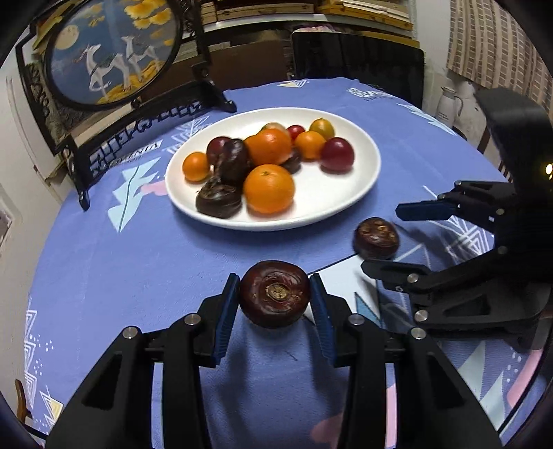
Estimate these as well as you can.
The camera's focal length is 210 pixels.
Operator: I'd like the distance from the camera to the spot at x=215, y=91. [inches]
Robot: approximately 16 in
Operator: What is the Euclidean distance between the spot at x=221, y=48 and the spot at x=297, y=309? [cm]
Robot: approximately 124 cm
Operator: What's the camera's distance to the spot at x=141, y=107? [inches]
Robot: approximately 13 in
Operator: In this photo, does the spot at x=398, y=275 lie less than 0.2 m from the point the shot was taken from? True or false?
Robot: true
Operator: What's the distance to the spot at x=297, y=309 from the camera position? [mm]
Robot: approximately 108 mm
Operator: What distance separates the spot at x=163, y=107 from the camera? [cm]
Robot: approximately 36 cm
